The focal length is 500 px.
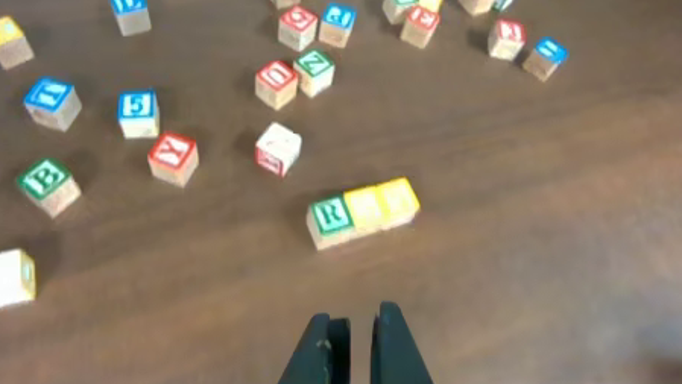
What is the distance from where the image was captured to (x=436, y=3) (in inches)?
22.13

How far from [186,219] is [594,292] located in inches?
14.46

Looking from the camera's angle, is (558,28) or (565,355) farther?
(558,28)

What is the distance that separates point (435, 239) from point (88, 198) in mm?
302

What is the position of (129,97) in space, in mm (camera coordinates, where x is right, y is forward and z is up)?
(-188, 434, 84)

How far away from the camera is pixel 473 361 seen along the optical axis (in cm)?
40.2

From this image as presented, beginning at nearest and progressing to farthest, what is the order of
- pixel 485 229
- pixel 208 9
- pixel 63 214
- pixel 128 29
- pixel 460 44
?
1. pixel 63 214
2. pixel 485 229
3. pixel 128 29
4. pixel 208 9
5. pixel 460 44

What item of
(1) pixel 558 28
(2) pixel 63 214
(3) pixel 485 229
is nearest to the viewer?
(2) pixel 63 214

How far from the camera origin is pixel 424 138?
0.501 m

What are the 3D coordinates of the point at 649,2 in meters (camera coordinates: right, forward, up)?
(0.439, 0.679, 0.270)

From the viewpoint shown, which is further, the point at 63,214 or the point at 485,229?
the point at 485,229

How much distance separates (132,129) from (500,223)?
0.349 meters

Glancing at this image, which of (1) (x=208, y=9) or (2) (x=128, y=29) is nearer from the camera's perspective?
(2) (x=128, y=29)

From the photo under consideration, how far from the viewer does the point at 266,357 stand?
379 millimetres

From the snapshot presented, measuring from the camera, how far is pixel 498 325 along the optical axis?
0.419 m

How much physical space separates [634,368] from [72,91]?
54.0 centimetres

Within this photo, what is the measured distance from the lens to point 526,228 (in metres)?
0.469

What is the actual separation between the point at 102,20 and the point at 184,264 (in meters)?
0.293

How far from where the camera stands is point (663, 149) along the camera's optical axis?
0.545 metres

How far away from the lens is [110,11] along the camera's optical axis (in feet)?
1.703

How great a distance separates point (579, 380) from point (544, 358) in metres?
0.032

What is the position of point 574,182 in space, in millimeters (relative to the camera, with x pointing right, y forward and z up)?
(240, 503, 10)

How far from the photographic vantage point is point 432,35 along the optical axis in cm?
57.7
